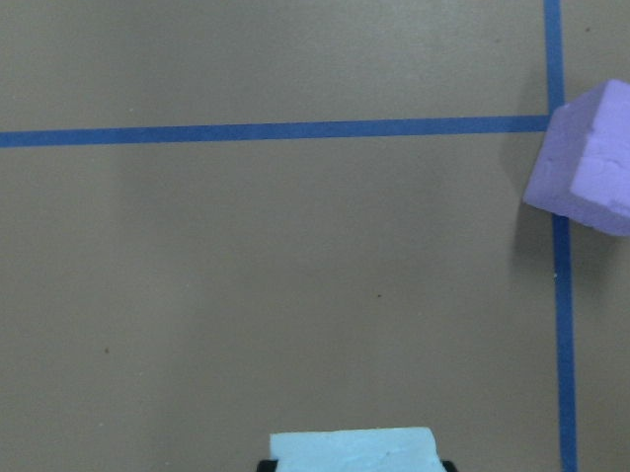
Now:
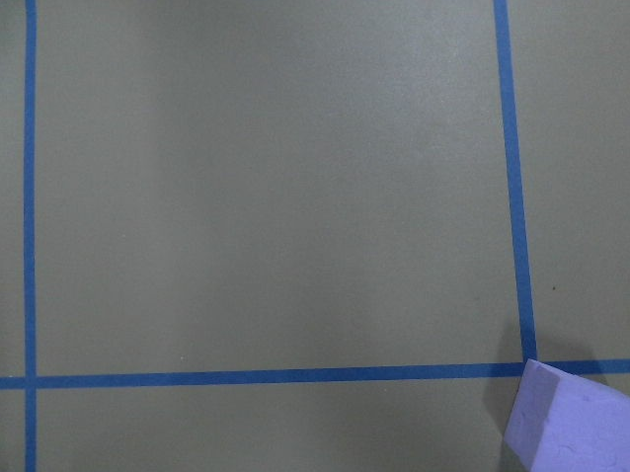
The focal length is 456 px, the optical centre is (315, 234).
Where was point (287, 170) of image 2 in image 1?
out of view
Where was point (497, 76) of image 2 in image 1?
out of view
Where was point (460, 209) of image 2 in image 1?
out of view
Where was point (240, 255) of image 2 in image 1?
out of view
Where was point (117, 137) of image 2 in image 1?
out of view
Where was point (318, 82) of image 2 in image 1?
out of view
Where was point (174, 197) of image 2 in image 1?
out of view
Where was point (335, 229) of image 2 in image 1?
out of view
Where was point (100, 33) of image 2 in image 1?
out of view
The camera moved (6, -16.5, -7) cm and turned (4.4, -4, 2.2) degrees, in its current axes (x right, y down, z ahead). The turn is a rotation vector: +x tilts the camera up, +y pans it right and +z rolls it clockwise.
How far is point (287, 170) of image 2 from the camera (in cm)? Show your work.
In image 1: out of view, so can't triangulate
Depth by eye ≈ 36.4 cm
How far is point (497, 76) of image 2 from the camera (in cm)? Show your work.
In image 1: out of view, so can't triangulate
Depth by eye ≈ 35.0 cm
